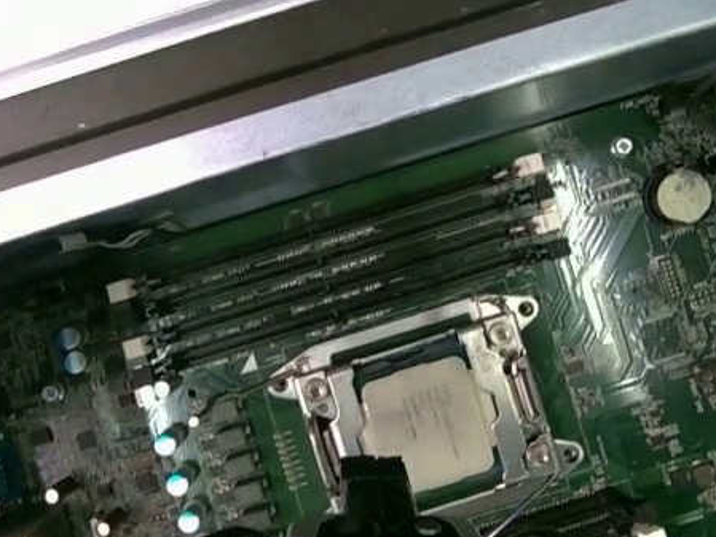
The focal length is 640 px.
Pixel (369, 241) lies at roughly 23 centimeters from the camera.
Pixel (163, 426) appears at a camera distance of 23 centimeters.
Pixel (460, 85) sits 8 centimeters from the camera.
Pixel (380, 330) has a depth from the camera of 23 centimeters.
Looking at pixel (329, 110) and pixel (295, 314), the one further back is pixel (295, 314).
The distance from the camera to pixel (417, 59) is 8 centimeters.
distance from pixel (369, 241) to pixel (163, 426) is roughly 10 centimeters
